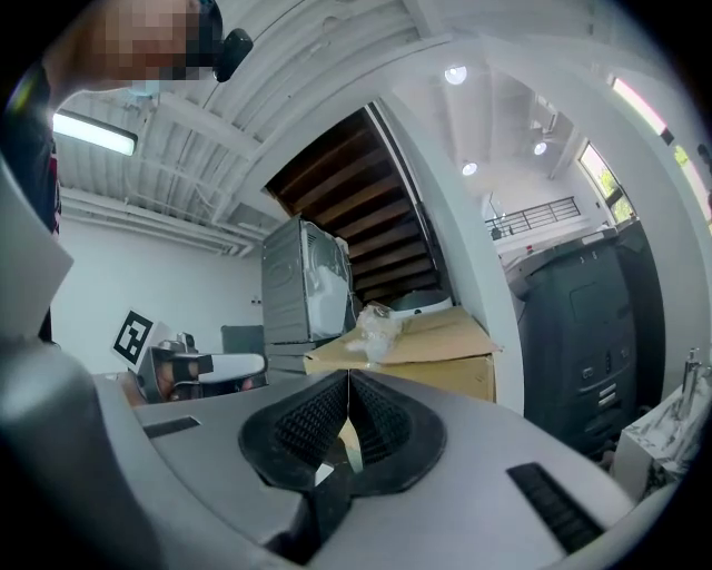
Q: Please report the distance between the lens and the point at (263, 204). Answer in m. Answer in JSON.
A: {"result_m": 1.67}
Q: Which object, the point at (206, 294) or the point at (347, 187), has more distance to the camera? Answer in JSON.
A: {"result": "point at (206, 294)"}
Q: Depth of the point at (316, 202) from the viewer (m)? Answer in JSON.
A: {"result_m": 1.67}
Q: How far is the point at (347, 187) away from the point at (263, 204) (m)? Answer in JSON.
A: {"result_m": 0.98}
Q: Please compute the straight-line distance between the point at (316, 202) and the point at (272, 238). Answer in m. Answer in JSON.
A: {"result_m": 0.76}
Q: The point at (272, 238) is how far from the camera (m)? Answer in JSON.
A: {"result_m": 1.19}
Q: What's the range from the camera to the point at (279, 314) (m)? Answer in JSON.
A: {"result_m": 1.02}
